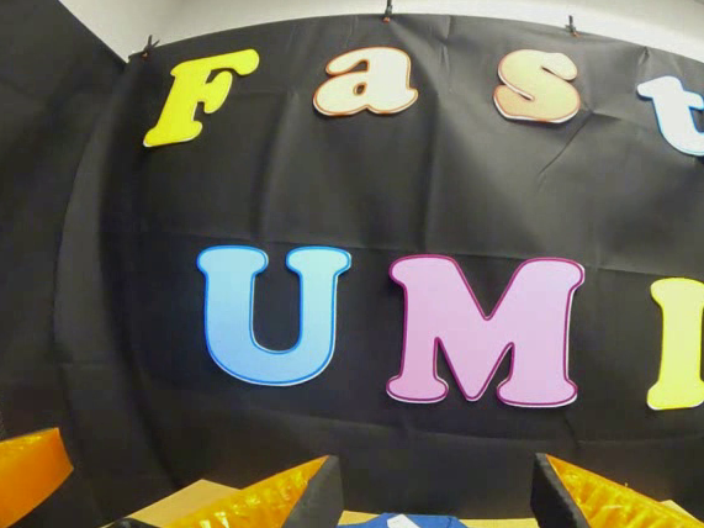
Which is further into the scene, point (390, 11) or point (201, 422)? I'd go with point (390, 11).
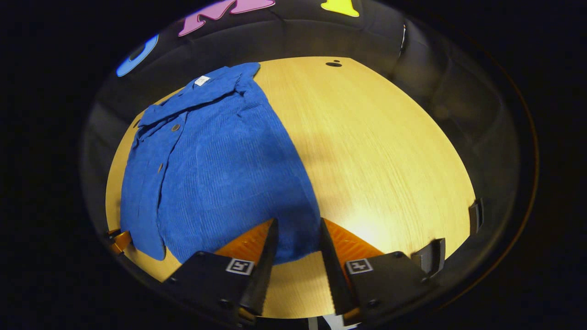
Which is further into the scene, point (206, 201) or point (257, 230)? I'd go with point (206, 201).
